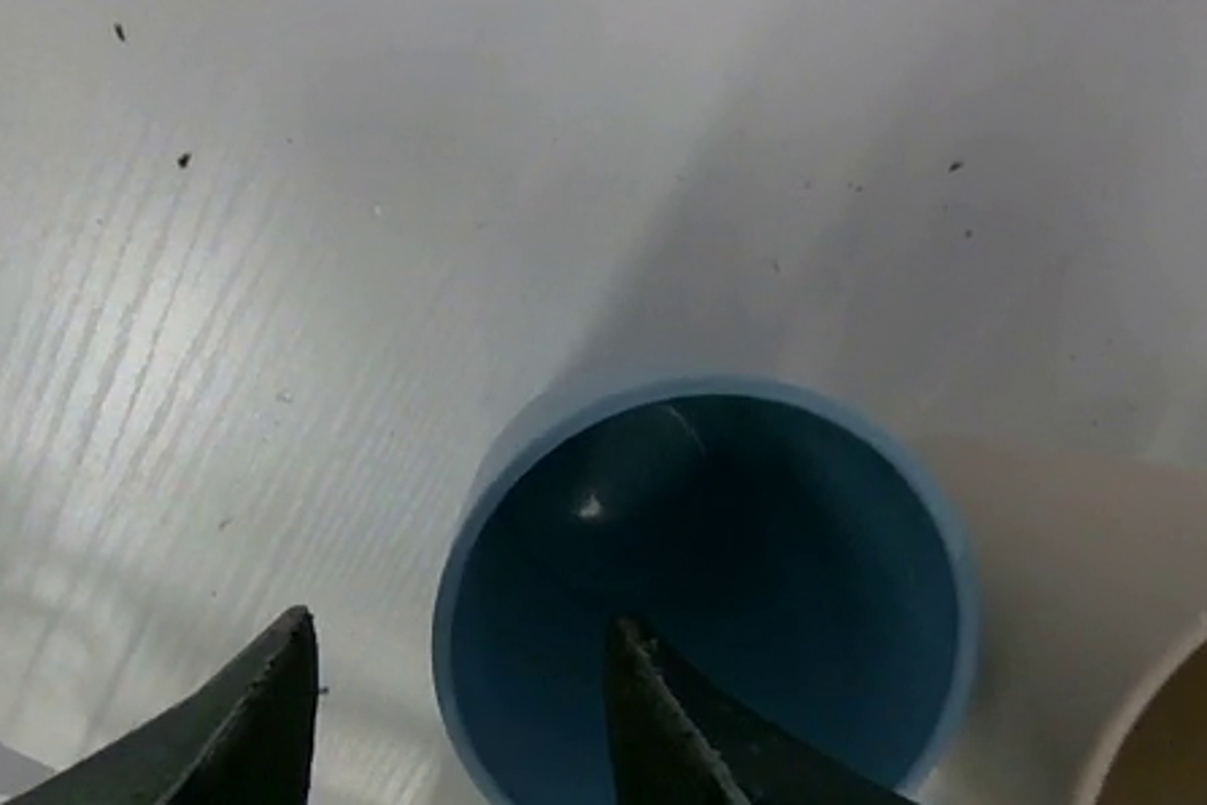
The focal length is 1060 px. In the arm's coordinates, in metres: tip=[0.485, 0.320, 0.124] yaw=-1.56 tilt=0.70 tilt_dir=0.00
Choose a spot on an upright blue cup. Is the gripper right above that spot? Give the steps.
Upright blue cup: pixel (706, 617)
Where the gripper would land: (456, 629)
Offset right in the picture ≈ 0.056 m
Offset up in the picture ≈ -0.024 m
Picture right, in the arm's axes = (cos(yaw), sin(yaw)) = (cos(-1.56), sin(-1.56)) = (0.011, -1.000)
Picture up, in the arm's axes = (-sin(yaw), cos(yaw)) = (1.000, 0.011)
Move = offset right × picture right + offset up × picture up = 0.056 × (0.011, -1.000) + (-0.024) × (1.000, 0.011) = (-0.023, -0.056) m
New position = tip + move = (0.485, 0.320) + (-0.023, -0.056) = (0.462, 0.264) m
Distance to move = √((-0.023)² + (-0.056)²) = 0.061 m
Lined up (within 0.02 m)? 0.061 ≥ 0.02, so no
